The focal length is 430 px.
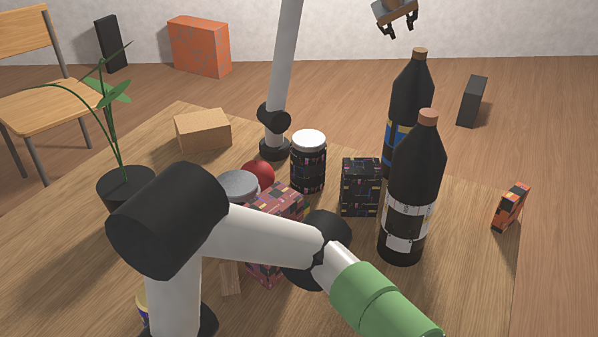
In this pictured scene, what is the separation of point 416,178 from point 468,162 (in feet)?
6.666

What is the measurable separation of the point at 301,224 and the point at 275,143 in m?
0.592

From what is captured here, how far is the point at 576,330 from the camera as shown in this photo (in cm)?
168.7

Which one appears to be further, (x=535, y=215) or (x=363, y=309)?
(x=535, y=215)

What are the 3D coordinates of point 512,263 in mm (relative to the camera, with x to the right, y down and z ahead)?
(411, 182, 838)

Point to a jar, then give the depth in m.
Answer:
(308,161), 0.929 m

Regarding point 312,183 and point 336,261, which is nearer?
point 336,261

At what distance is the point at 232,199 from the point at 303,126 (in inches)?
84.17

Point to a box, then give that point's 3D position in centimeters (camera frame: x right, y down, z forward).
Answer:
(360, 186), at (12.4, 3.7, 88.3)

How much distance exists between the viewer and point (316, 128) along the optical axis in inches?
111.76

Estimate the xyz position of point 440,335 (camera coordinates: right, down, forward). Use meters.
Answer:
(0.133, 0.158, 0.410)

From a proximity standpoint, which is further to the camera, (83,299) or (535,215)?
(535,215)

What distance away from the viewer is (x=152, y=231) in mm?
315

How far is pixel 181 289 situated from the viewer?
0.394 m

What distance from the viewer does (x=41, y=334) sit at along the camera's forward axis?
707 mm

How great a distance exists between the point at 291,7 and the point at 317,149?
0.981 ft

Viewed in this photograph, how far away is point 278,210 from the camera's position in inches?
27.81

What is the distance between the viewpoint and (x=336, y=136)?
276.5cm

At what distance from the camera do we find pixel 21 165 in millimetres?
2350

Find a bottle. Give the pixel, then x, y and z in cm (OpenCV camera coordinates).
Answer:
(406, 103), at (22.5, -13.6, 90.5)
